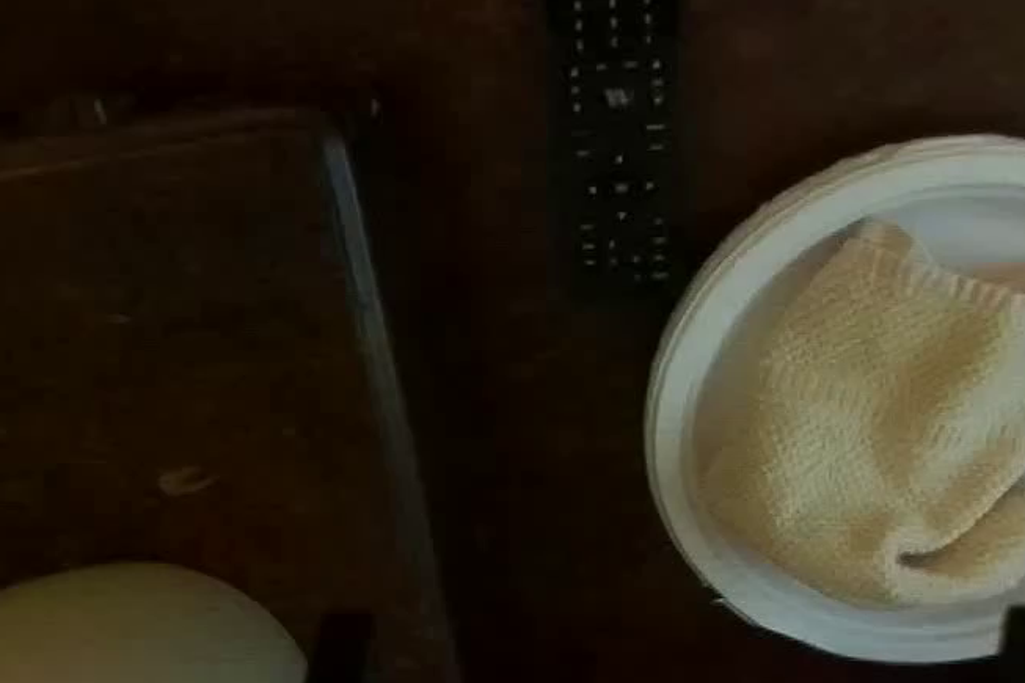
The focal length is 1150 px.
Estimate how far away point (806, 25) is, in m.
0.486
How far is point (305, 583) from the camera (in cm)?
50.4
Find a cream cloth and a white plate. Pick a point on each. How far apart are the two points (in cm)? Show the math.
Cream cloth: at (920, 369), depth ≈ 49.9 cm
White plate: at (1005, 200), depth ≈ 48.2 cm
Difference across the image ≈ 7.5 cm
Depth difference = 49.9 - 48.2 = 1.7 cm
Distance = sqrt(difference across the image^2 + depth difference^2) = sqrt(7.5^2 + 1.7^2) = 7.7 cm
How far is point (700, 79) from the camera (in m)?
0.500
